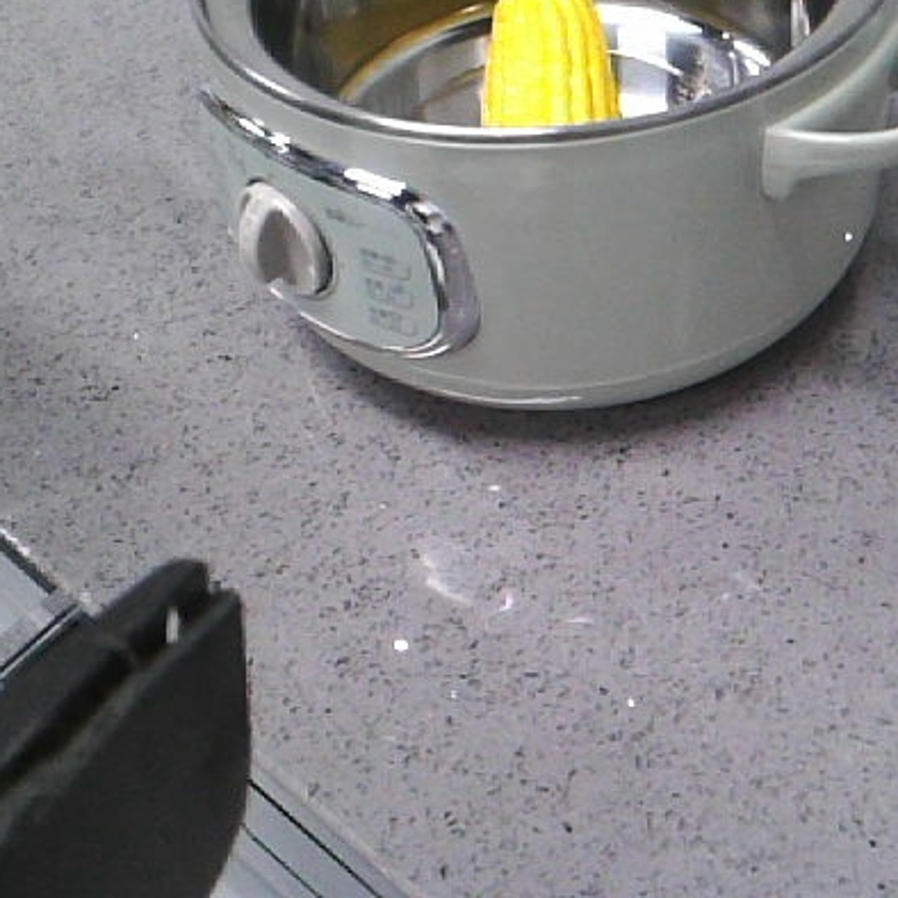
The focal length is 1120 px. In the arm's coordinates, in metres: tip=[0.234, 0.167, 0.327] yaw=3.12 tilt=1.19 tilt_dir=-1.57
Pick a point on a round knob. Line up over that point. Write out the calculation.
Round knob: at (283, 249)
Where the gripper would land: below the picture
Error right in the picture ≈ -0.103 m
Error up in the picture ≈ 0.215 m
Picture right, in the arm's axes = (cos(yaw), sin(yaw)) = (cos(3.12), sin(3.12)) = (-1.000, 0.022)
Picture up, in the arm's axes = (-sin(yaw), cos(yaw)) = (-0.022, -1.000)
Move = error right × picture right + error up × picture up = -0.103 × (-1.000, 0.022) + 0.215 × (-0.022, -1.000) = (0.098, -0.217) m
Target = tip + move = (0.234, 0.167) + (0.098, -0.217) = (0.332, -0.050) m
Distance to move = √(0.098² + (-0.217)²) = 0.238 m
Lined up to begin with (within 0.02 m)? 0.238 ≥ 0.02, so no
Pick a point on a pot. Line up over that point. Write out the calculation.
Pot: at (582, 265)
Where the gripper would land: below the picture
Error right in the picture ≈ -0.007 m
Error up in the picture ≈ 0.195 m
Picture right, in the arm's axes = (cos(yaw), sin(yaw)) = (cos(3.12), sin(3.12)) = (-1.000, 0.022)
Picture up, in the arm's axes = (-sin(yaw), cos(yaw)) = (-0.022, -1.000)
Move = error right × picture right + error up × picture up = -0.007 × (-1.000, 0.022) + 0.195 × (-0.022, -1.000) = (0.003, -0.195) m
Target = tip + move = (0.234, 0.167) + (0.003, -0.195) = (0.237, -0.028) m
Distance to move = √(0.003² + (-0.195)²) = 0.195 m
Lined up to begin with (within 0.02 m)? 0.195 ≥ 0.02, so no
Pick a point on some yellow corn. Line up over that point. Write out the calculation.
Yellow corn: at (545, 76)
Where the gripper would land: below the picture
Error right in the picture ≈ -0.018 m
Error up in the picture ≈ 0.289 m
Picture right, in the arm's axes = (cos(yaw), sin(yaw)) = (cos(3.12), sin(3.12)) = (-1.000, 0.022)
Picture up, in the arm's axes = (-sin(yaw), cos(yaw)) = (-0.022, -1.000)
Move = error right × picture right + error up × picture up = -0.018 × (-1.000, 0.022) + 0.289 × (-0.022, -1.000) = (0.012, -0.289) m
Target = tip + move = (0.234, 0.167) + (0.012, -0.289) = (0.246, -0.122) m
Distance to move = √(0.012² + (-0.289)²) = 0.289 m
Lined up to begin with (within 0.02 m)? 0.289 ≥ 0.02, so no
